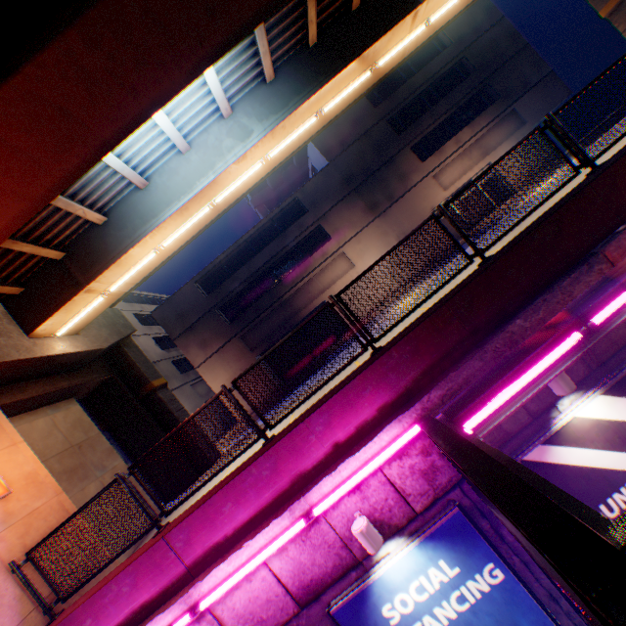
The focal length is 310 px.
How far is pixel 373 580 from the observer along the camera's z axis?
4926 millimetres

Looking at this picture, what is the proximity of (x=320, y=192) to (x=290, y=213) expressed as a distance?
3176 mm

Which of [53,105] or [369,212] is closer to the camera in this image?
[53,105]

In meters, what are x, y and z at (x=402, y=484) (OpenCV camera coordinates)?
(1.44, 2.76, 5.03)

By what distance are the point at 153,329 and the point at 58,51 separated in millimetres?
30138

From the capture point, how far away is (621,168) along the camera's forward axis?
5086mm

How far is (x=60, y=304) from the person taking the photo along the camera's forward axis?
33.2 ft

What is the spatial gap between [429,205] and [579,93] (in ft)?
69.4

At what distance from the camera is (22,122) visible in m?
5.16

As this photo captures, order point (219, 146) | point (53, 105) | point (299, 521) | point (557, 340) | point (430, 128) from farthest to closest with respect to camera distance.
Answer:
point (430, 128)
point (219, 146)
point (53, 105)
point (299, 521)
point (557, 340)

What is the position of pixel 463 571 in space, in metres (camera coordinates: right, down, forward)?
(2.34, 4.04, 4.89)

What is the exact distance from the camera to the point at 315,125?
11594 mm

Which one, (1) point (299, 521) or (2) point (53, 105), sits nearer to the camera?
(1) point (299, 521)

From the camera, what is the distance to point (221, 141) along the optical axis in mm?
10055

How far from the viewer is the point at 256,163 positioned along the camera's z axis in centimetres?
1095

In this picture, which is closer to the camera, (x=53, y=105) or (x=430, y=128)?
(x=53, y=105)

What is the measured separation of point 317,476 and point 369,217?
77.9ft

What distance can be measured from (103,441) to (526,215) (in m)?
16.2

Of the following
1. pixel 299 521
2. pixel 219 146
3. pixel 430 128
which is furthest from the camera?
pixel 430 128

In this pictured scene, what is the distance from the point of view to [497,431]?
5016mm

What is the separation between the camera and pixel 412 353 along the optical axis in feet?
16.8

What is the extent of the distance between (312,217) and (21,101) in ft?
72.4

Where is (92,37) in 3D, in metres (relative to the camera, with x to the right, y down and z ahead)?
(-3.44, -4.29, 4.88)
